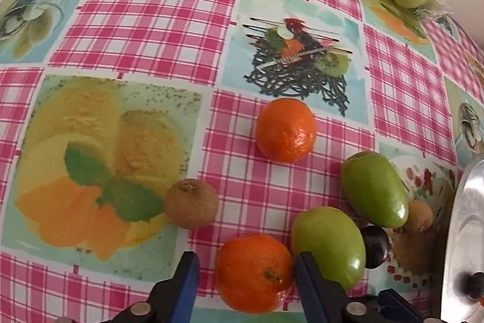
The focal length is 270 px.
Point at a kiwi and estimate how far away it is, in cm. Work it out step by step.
Location: (189, 199)
Edges: (164, 203), (218, 203)
Size in pixels = 218 - 164 = 54 px
Actual size ≈ 2.6 cm
Depth = focal length * actual size / size in pixels = 270 * 2.6 / 54 = 13.0 cm
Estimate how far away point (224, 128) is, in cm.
15.6
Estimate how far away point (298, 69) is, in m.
0.18
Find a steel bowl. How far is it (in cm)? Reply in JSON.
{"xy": [471, 236], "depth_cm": 20.3}
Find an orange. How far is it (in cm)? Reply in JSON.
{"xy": [254, 267], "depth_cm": 11.5}
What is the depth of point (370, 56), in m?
0.20
